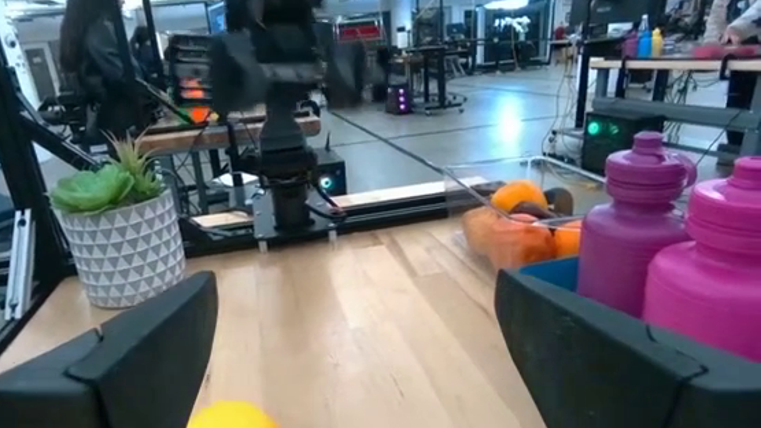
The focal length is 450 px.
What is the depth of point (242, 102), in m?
0.345
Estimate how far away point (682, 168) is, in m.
0.291
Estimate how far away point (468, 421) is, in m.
0.334
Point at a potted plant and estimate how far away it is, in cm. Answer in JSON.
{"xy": [113, 200], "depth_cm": 51.6}
